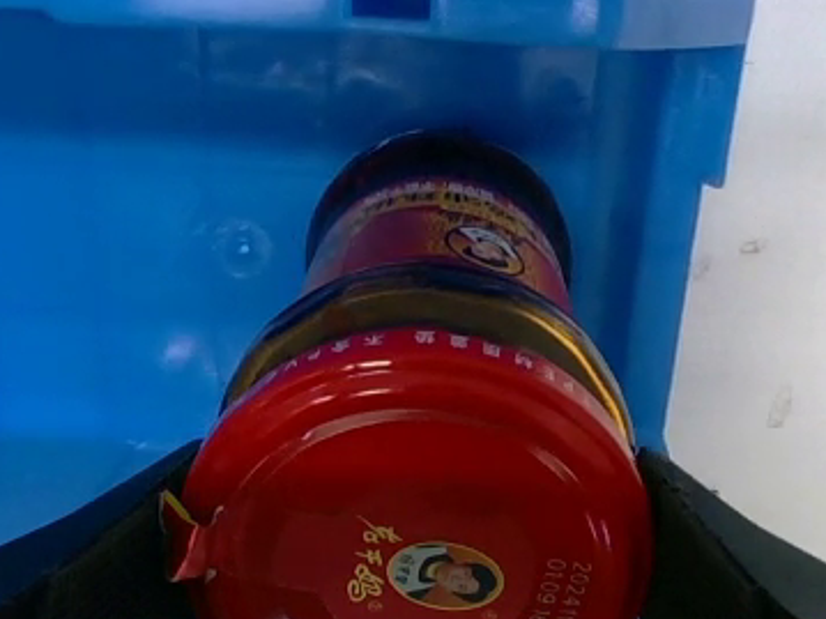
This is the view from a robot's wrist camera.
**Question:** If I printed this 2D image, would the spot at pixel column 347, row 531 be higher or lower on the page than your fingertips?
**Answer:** In the 2D image, the spot at pixel column 347, row 531 appears lower than the fingertips.

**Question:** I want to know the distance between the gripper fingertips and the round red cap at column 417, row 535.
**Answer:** 32 mm from the fingertips.

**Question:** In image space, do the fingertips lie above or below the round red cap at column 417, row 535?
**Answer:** In the shot, the fingertips are above the round red cap at column 417, row 535.

